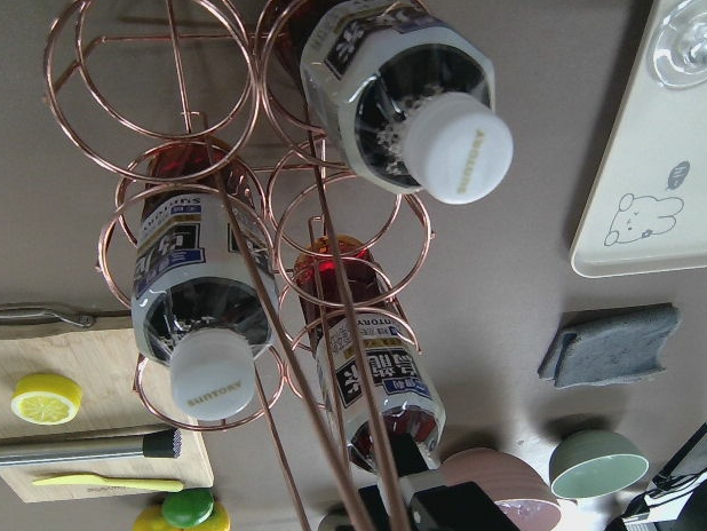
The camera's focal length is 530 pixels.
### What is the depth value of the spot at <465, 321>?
547 mm

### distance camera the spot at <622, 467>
738 mm

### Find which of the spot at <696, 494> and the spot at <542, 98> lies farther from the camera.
the spot at <696, 494>

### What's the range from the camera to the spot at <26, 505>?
709 mm

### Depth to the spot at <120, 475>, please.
650 mm

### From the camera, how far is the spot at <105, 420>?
568 mm

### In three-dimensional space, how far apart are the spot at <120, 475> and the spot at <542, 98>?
626 mm

